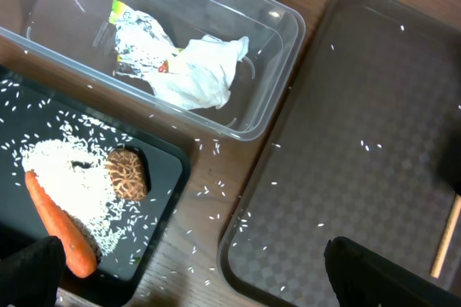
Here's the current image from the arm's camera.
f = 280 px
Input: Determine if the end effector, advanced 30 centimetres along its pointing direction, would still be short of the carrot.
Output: no
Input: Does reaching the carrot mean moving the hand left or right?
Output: Left, as far as I can tell.
